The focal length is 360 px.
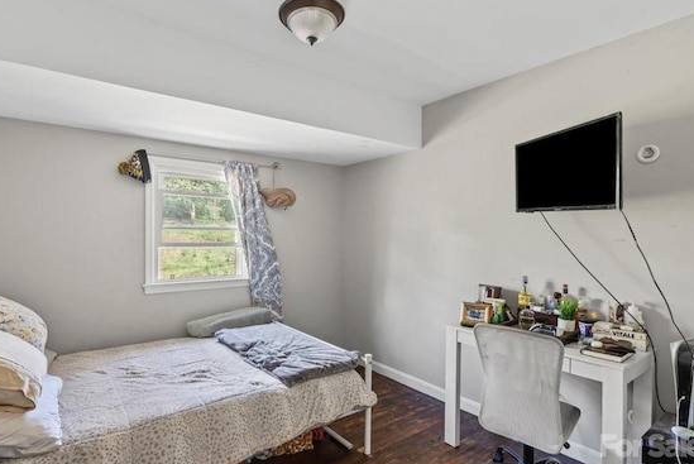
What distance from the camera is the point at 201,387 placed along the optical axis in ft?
6.55

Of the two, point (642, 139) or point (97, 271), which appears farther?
point (97, 271)

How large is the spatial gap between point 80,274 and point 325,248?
231 cm

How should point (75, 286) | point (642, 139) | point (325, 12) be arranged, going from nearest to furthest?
point (325, 12) → point (642, 139) → point (75, 286)

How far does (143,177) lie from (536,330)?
10.2 ft

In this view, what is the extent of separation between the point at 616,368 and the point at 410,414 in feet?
5.21

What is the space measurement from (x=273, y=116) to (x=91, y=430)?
198 centimetres

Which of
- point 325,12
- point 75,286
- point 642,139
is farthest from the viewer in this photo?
point 75,286

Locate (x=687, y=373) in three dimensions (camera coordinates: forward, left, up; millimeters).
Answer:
(1835, -1638, -687)

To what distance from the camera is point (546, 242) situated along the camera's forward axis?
2.59 meters

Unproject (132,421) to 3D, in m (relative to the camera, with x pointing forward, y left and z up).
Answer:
(1.61, 1.01, -0.89)

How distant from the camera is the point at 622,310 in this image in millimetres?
2218

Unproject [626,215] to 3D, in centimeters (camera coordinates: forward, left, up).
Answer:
(227, -167, 10)

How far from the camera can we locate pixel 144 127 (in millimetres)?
2630

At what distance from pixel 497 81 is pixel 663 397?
2294 millimetres

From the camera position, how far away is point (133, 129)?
106 inches

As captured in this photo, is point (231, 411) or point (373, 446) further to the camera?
point (373, 446)

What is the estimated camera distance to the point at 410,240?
11.4ft

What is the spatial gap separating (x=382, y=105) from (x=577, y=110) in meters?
1.38

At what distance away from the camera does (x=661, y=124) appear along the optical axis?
2.16m

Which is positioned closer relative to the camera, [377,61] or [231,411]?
[231,411]

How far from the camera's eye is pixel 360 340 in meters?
4.02

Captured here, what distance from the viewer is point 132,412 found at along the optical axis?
5.51 feet
